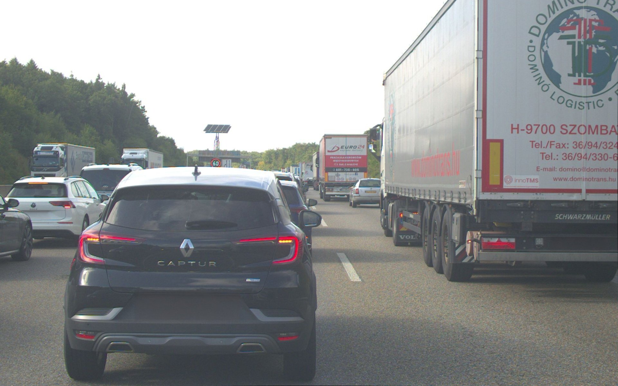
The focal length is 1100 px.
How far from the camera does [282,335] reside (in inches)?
285

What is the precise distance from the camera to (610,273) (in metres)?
15.4

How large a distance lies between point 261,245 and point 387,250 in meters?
15.4

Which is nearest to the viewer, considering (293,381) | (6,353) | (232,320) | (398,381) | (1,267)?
(232,320)

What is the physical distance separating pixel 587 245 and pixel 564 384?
16.4 ft

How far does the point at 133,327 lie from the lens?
7388mm

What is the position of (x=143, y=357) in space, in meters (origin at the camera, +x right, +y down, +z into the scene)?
(-1.08, 1.10, 7.26)

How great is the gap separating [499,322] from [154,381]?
4942mm

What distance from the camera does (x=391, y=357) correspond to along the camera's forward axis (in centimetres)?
922

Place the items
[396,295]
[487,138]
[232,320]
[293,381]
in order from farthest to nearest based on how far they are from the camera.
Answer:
1. [396,295]
2. [487,138]
3. [293,381]
4. [232,320]

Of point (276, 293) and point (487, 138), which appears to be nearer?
point (276, 293)

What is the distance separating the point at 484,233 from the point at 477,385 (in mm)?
6532

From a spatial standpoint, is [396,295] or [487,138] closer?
[487,138]

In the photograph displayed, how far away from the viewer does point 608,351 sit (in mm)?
9731

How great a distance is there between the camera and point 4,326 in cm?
1092

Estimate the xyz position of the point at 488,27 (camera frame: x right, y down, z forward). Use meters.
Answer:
(2.07, -1.84, 12.62)

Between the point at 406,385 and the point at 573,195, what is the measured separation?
17.7ft

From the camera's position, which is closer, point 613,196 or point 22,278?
point 613,196

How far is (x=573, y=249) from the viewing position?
12972mm

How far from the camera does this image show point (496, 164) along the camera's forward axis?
1266 cm

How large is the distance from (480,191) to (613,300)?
7.12 feet

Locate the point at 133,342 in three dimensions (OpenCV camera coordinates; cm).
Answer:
(-115, 101, 732)

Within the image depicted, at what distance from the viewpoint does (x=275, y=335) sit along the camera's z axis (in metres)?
7.30
